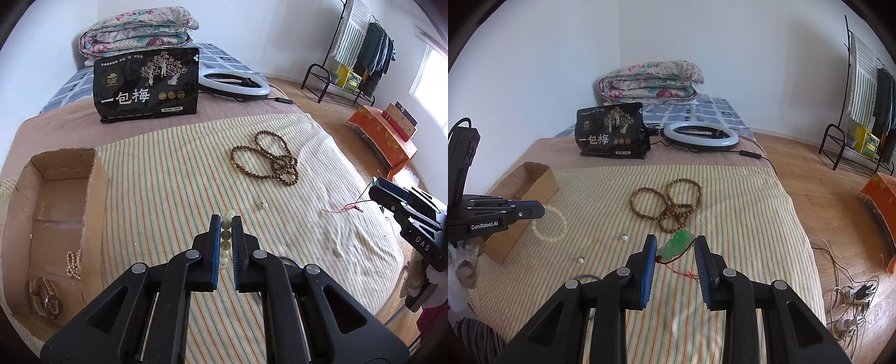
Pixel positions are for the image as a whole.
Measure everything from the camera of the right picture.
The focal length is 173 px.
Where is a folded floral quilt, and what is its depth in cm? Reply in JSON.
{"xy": [651, 81], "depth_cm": 98.4}
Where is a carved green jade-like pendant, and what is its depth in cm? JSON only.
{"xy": [676, 245], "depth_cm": 12.2}
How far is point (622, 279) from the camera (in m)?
0.069
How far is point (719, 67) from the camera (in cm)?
119.6
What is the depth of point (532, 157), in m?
0.526
